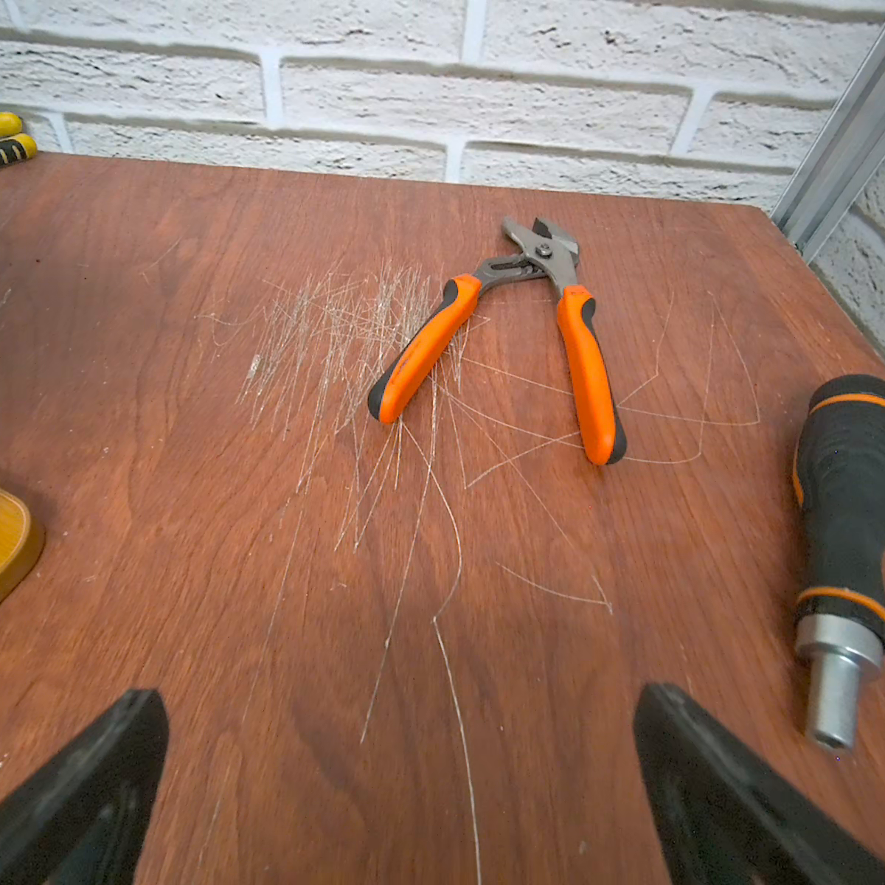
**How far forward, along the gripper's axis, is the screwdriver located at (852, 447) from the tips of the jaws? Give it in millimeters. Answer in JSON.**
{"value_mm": 121}

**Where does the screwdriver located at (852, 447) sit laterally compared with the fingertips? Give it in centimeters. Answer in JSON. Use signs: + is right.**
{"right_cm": 18.6}

